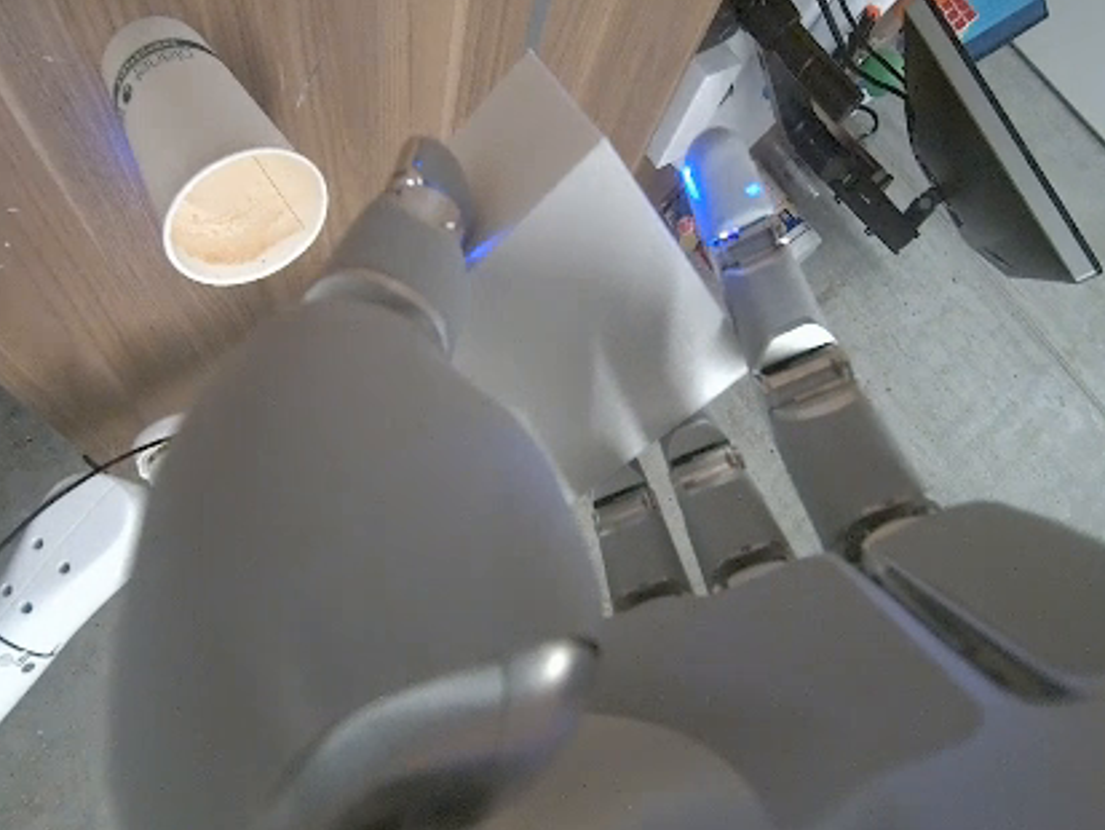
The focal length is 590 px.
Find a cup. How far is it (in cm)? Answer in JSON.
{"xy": [236, 191], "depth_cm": 35.0}
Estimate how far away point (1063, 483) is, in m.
1.247
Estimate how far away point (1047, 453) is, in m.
1.266
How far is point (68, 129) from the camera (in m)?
0.332
